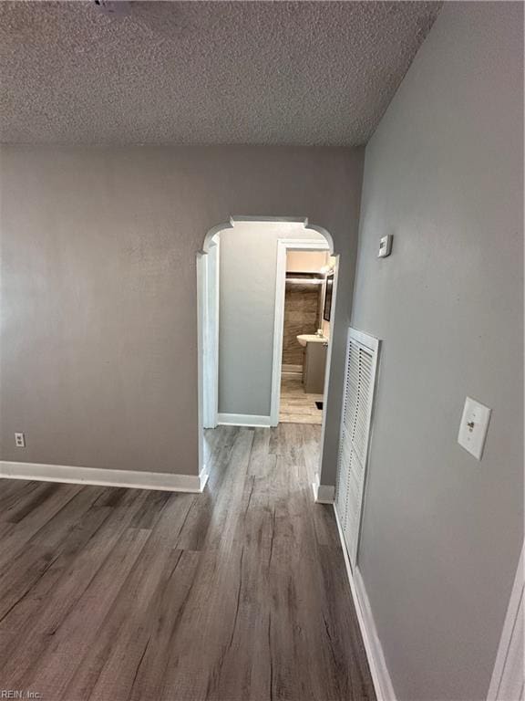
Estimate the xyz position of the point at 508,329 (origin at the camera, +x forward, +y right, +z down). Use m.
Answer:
(0.58, 0.50, -0.04)

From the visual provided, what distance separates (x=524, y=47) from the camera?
22.2 inches

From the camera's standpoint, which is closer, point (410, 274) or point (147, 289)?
point (410, 274)

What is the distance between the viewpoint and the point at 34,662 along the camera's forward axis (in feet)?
3.87

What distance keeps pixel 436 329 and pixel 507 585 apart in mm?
612

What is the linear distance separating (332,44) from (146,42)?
701 millimetres

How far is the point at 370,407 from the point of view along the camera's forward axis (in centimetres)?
139

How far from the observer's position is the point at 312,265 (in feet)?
18.1

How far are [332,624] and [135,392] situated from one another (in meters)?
1.82

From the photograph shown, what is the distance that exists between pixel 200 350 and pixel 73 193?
4.48ft

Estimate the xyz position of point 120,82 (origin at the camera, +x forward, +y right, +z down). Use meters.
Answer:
(1.31, -0.65, -1.22)

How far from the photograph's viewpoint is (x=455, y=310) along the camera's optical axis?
0.78 metres

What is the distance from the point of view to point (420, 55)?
1.06m

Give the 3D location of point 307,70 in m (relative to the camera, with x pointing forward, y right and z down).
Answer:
(1.19, 0.19, -1.16)

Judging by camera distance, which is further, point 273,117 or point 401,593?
point 273,117

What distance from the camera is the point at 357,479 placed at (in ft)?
5.07

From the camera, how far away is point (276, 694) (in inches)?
43.8

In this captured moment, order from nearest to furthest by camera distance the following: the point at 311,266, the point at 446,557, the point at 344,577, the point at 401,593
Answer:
the point at 446,557 < the point at 401,593 < the point at 344,577 < the point at 311,266

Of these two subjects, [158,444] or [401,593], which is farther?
[158,444]

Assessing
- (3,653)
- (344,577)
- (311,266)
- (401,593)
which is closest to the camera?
(401,593)

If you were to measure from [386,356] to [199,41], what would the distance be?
4.71ft

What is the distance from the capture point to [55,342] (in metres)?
2.15

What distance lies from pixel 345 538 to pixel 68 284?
2522 mm
